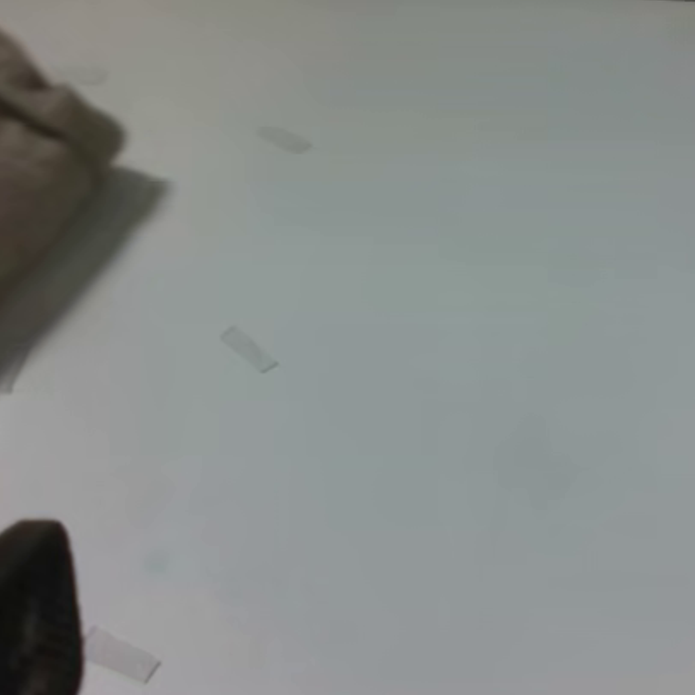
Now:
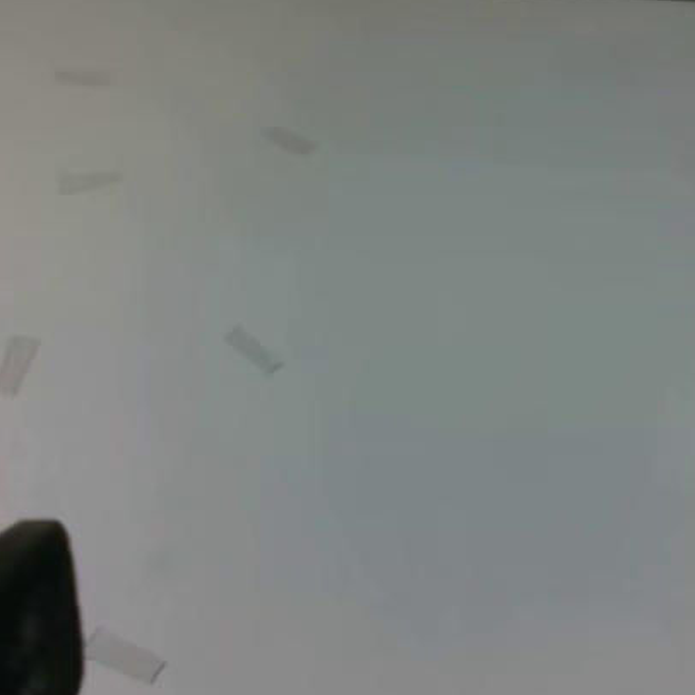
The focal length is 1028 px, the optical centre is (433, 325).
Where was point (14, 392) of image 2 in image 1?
[9, 392]
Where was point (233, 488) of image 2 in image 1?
[229, 488]
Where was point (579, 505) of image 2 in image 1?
[576, 505]
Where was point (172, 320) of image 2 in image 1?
[167, 320]
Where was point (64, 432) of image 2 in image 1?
[59, 431]
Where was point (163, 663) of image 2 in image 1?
[158, 662]
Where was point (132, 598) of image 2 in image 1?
[127, 598]
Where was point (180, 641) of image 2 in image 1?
[175, 641]
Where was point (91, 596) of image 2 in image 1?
[86, 596]
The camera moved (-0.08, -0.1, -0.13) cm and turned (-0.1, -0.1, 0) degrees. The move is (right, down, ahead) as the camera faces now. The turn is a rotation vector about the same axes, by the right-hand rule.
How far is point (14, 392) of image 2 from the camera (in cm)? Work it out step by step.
Same point in image 1: (9, 392)
Lens distortion: small
With the camera's turn undone = (9, 392) rotated by (0.1, 0.1, 0) degrees = (11, 390)
Disparity in x = 11 - 14 = -3 px, too small to triangulate
Estimated depth ~ 44.0 cm
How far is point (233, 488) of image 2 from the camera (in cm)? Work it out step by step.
Same point in image 1: (229, 488)
Lens distortion: small
With the camera's turn undone = (229, 488) rotated by (0.1, 0.1, 0) degrees = (231, 486)
Disparity in x = 231 - 233 = -2 px, too small to triangulate
Estimated depth ~ 40.9 cm
